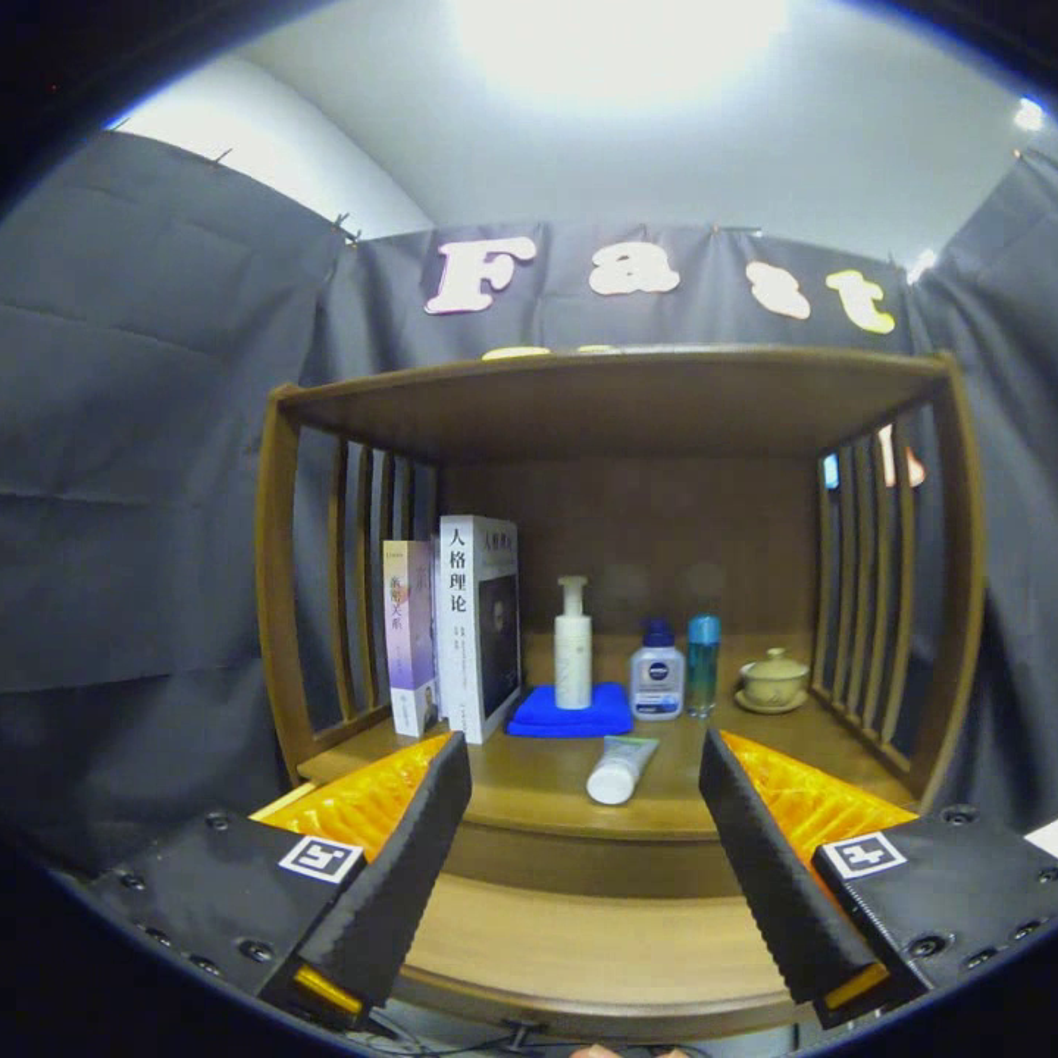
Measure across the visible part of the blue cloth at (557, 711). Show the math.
True span ≈ 12.4 cm
Edges: (515, 713), (630, 708)
Apparent span = √((630 - 515)² + (713 - 708)²) = 115 px
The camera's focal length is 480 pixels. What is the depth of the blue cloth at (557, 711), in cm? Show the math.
Distance from the camera = focal length × true span / apparent span = 480 × 12.4 / 115 = 51.8 cm
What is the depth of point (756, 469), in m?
0.610
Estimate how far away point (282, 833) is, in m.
0.063
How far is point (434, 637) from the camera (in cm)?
48.3
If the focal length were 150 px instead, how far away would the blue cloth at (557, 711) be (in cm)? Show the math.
Distance from the camera = focal length × true span / apparent span = 150 × 12.4 / 115 = 16.2 cm
